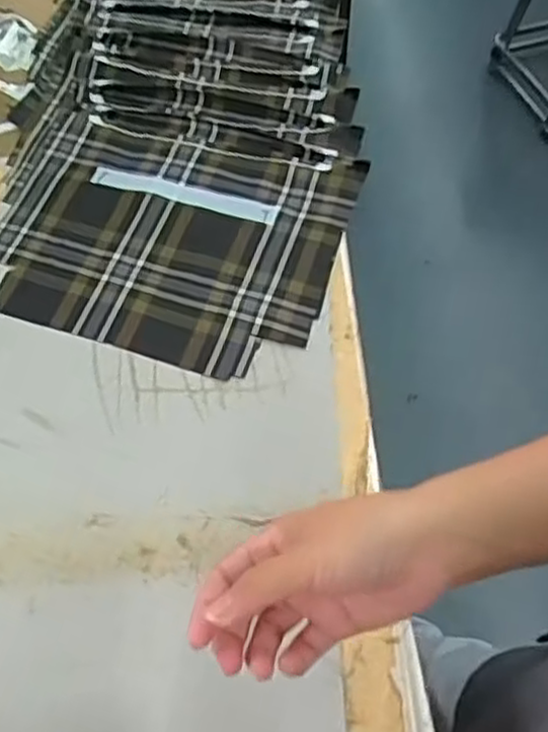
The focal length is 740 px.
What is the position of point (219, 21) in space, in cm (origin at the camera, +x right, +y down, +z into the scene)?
(-6.9, -43.6, 90.5)

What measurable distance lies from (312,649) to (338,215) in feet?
1.54

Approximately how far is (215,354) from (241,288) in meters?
0.08

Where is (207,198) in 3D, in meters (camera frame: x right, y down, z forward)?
(-0.072, -0.179, 0.774)

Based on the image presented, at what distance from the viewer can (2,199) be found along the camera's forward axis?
0.77 m

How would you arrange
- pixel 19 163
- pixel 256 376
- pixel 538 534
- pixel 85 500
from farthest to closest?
pixel 19 163, pixel 256 376, pixel 85 500, pixel 538 534

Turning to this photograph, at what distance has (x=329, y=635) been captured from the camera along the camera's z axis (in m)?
0.41

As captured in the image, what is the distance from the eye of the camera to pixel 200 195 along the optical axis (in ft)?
2.54

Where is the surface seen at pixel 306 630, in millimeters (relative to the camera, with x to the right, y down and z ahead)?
(16, 141, 414)

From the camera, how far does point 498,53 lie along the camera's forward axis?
178.3 cm

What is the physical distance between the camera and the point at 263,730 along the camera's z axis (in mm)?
539

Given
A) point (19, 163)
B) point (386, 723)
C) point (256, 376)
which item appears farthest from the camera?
point (19, 163)

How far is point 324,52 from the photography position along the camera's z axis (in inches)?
34.73

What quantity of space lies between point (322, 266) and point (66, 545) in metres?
0.36

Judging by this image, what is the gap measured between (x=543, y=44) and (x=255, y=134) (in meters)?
1.31

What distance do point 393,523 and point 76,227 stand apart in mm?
516

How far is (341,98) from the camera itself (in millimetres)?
827

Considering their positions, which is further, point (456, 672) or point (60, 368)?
point (456, 672)

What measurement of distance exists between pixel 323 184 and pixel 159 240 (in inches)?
7.26

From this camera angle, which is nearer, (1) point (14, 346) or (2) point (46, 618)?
(2) point (46, 618)

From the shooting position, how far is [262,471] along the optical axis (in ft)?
2.09

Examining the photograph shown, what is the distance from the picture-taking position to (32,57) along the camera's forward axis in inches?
34.18

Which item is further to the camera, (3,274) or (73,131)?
(73,131)
